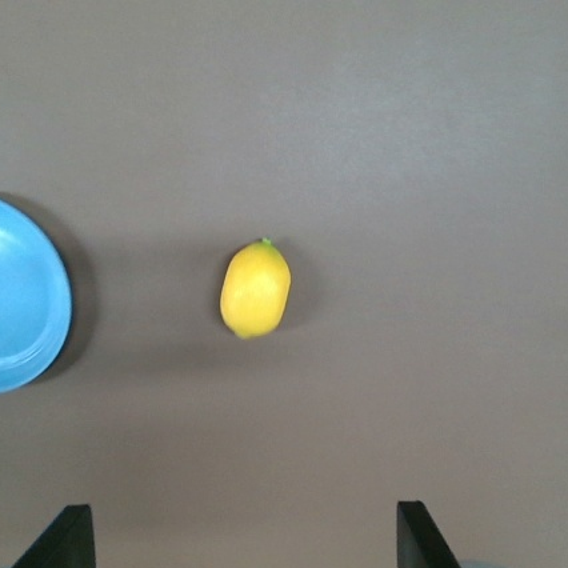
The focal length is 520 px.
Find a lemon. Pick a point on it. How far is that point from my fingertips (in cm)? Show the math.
Where the fingertips would meet: pixel (246, 509), depth: about 16.4 cm
Lemon: pixel (255, 292), depth: about 45.1 cm
Forward = object depth - fingertip depth = 45.1 - 16.4 = 28.7 cm
Right of the fingertips: about -1.1 cm
Down from the fingertips: about -8.5 cm
Straight-line distance = sqrt(forward^2 + right^2 + down^2) = sqrt(28.7^2 + (-1.1)^2 + (-8.5)^2) = 30.0 cm
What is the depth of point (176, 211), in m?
0.50
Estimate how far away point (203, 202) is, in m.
0.50
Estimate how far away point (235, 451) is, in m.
0.56
